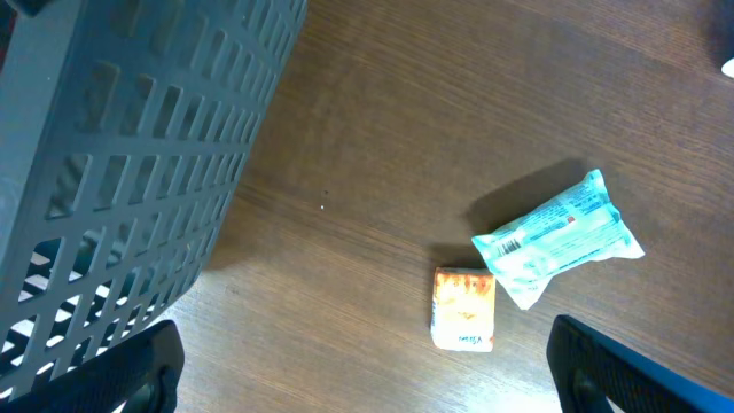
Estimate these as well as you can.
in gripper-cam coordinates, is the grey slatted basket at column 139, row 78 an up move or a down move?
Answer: Up.
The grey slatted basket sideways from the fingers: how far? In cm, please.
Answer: Left: 9.5cm.
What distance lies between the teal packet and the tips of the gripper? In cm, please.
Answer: ~28.1cm.
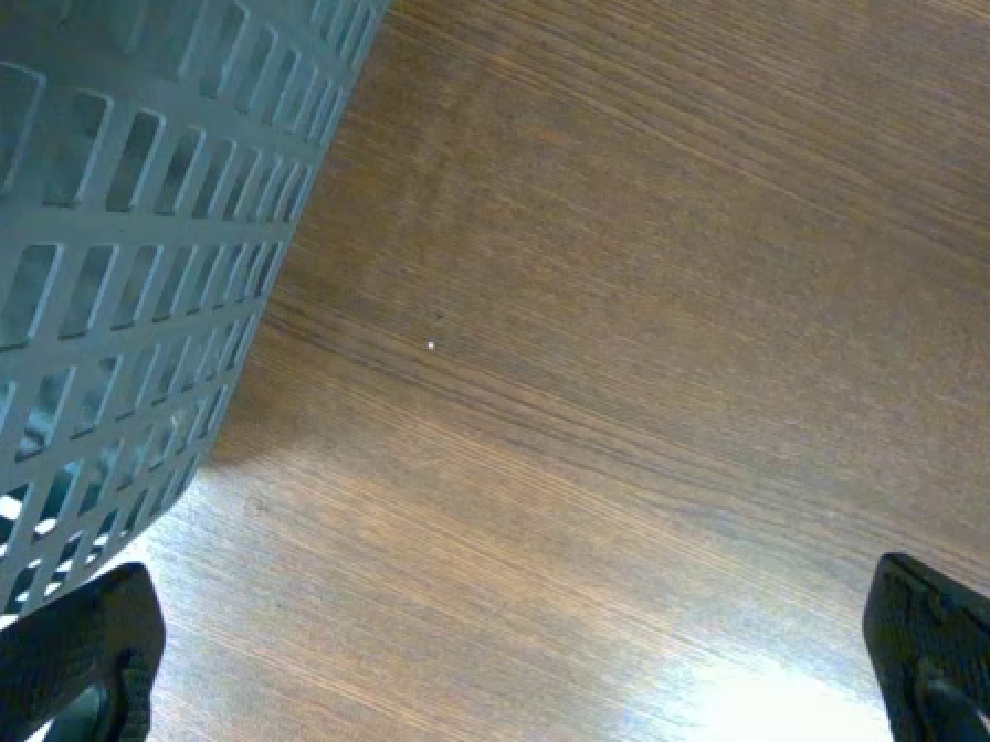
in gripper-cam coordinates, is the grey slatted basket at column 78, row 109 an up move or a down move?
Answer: Up.
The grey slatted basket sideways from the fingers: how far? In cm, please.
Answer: Left: 9.4cm.
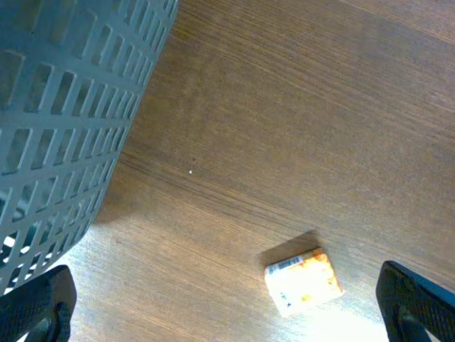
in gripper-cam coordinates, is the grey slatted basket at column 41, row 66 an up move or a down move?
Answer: Up.
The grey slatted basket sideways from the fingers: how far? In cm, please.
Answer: Left: 9.4cm.
